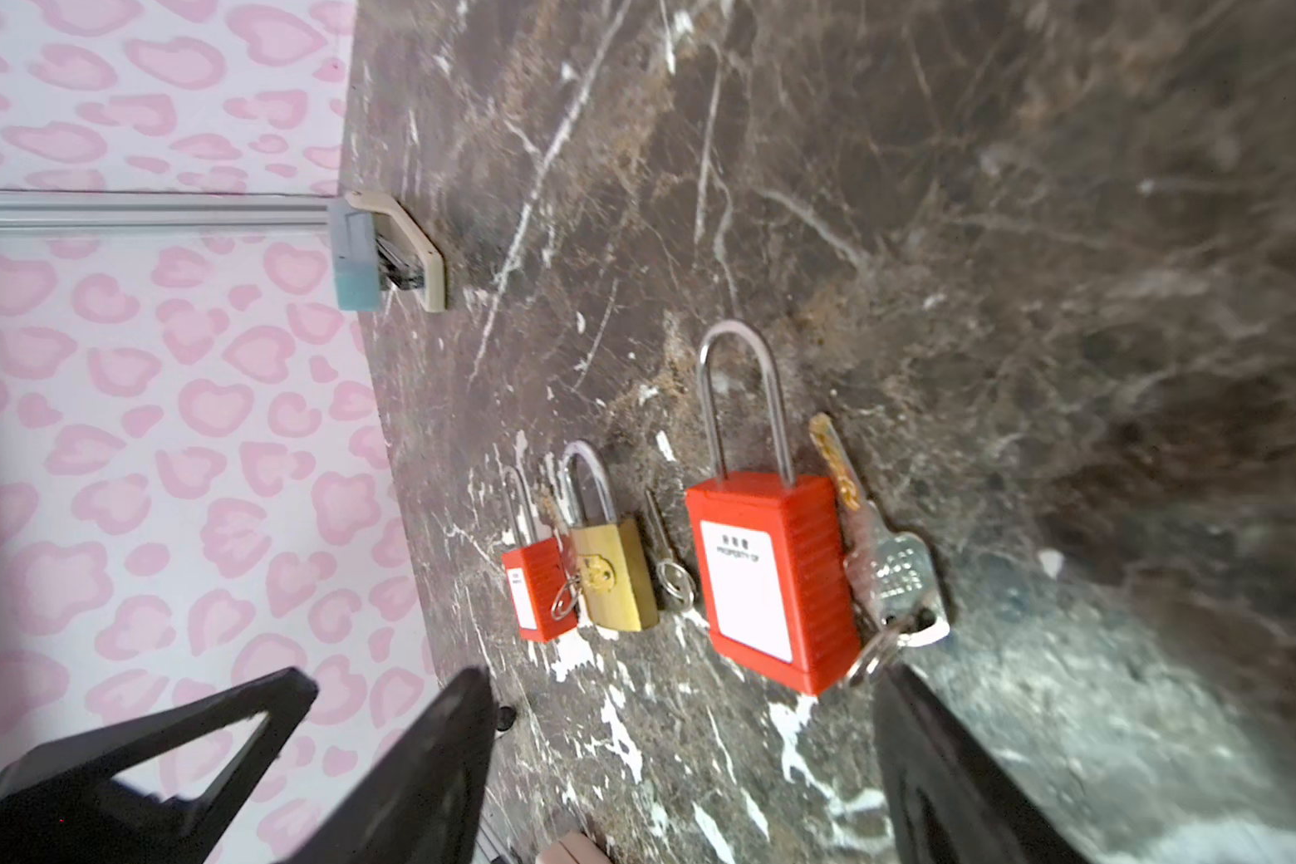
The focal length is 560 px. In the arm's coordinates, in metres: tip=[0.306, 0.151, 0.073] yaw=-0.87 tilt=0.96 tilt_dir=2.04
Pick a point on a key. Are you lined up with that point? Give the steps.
Key: pixel (891, 576)
Going straight down, the gripper lands at: (886, 568)
Offset right in the picture ≈ 0.001 m
Offset up in the picture ≈ -0.002 m
Picture right, in the arm's axes = (cos(yaw), sin(yaw)) = (cos(-0.87), sin(-0.87)) = (0.645, -0.764)
Picture up, in the arm's axes = (-sin(yaw), cos(yaw)) = (0.764, 0.645)
Move = offset right * picture right + offset up * picture up = 0.001 * (0.645, -0.764) + (-0.002) * (0.764, 0.645) = (-0.001, -0.002) m
Target = tip + move = (0.306, 0.151) + (-0.001, -0.002) = (0.305, 0.149) m
Distance to move = sqrt((-0.001)^2 + (-0.002)^2) = 0.002 m
Lined up (within 0.02 m)? 0.002 < 0.02, so yes
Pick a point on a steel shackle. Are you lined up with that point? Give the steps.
Steel shackle: pixel (724, 327)
Going straight down, the gripper lands at: (886, 568)
Offset right in the picture ≈ -0.047 m
Offset up in the picture ≈ 0.046 m
Picture right, in the arm's axes = (cos(yaw), sin(yaw)) = (cos(-0.87), sin(-0.87)) = (0.645, -0.764)
Picture up, in the arm's axes = (-sin(yaw), cos(yaw)) = (0.764, 0.645)
Move = offset right * picture right + offset up * picture up = -0.047 * (0.645, -0.764) + 0.046 * (0.764, 0.645) = (0.005, 0.066) m
Target = tip + move = (0.306, 0.151) + (0.005, 0.066) = (0.311, 0.217) m
Distance to move = sqrt(0.005^2 + 0.066^2) = 0.066 m
Lined up (within 0.02 m)? 0.066 >= 0.02, so no
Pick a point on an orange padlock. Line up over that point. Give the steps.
Orange padlock: pixel (769, 546)
Going straight down, the gripper lands at: (886, 568)
Offset right in the picture ≈ -0.021 m
Offset up in the picture ≈ 0.001 m
Picture right, in the arm's axes = (cos(yaw), sin(yaw)) = (cos(-0.87), sin(-0.87)) = (0.645, -0.764)
Picture up, in the arm's axes = (-sin(yaw), cos(yaw)) = (0.764, 0.645)
Move = offset right * picture right + offset up * picture up = -0.021 * (0.645, -0.764) + 0.001 * (0.764, 0.645) = (-0.013, 0.017) m
Target = tip + move = (0.306, 0.151) + (-0.013, 0.017) = (0.293, 0.168) m
Distance to move = sqrt((-0.013)^2 + 0.017^2) = 0.021 m
Already lined up (within 0.02 m)? 0.021 >= 0.02, so no
